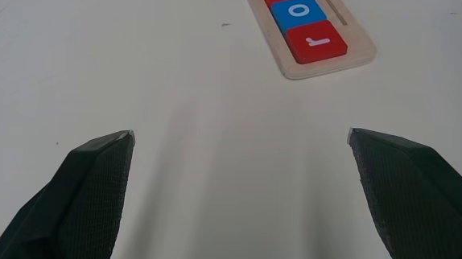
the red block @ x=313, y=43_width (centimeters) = 3.3
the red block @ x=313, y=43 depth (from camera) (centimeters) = 19.7
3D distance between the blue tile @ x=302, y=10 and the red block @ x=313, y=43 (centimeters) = 3.4
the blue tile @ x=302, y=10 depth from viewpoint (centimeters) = 21.7
